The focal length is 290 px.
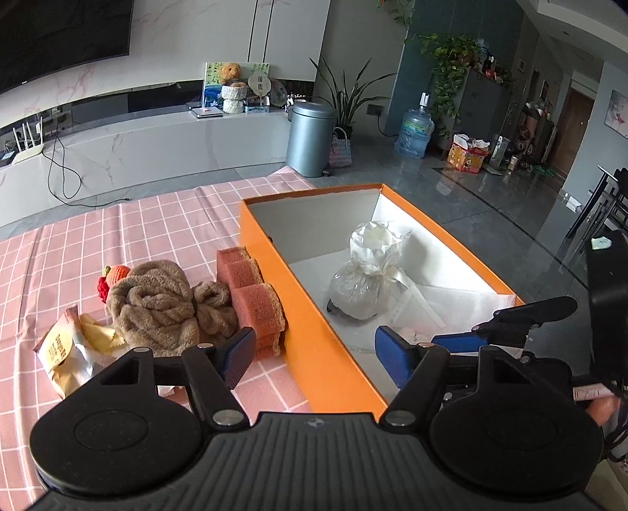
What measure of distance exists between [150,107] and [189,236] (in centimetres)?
138.7

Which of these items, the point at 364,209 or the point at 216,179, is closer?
the point at 364,209

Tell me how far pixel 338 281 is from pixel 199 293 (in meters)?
0.153

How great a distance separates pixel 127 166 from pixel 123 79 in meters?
0.501

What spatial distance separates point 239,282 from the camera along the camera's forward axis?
265 millimetres

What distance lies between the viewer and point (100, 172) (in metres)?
1.106

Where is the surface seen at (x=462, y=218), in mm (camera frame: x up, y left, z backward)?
(262, -882, -1589)

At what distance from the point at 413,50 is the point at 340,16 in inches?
29.04

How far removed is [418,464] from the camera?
4.6 cm

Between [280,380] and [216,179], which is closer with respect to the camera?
[280,380]

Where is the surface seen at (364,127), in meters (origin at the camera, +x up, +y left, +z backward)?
(1.085, -0.390, -2.163)

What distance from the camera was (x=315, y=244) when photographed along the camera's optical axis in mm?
401

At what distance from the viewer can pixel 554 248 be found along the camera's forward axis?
1640 mm

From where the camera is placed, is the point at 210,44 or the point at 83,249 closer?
the point at 83,249

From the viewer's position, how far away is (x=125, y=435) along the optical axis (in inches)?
1.79

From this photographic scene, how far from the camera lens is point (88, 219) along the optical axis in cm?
40.1

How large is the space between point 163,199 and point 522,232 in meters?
2.105

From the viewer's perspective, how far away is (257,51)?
4.468ft

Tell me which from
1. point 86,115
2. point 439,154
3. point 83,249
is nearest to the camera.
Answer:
point 83,249

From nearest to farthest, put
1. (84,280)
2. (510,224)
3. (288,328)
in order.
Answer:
(288,328)
(84,280)
(510,224)

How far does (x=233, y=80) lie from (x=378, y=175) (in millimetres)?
1069

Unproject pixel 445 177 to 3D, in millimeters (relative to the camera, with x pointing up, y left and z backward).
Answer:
(660, -1019, -2076)

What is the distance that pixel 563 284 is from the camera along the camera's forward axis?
132.4 centimetres
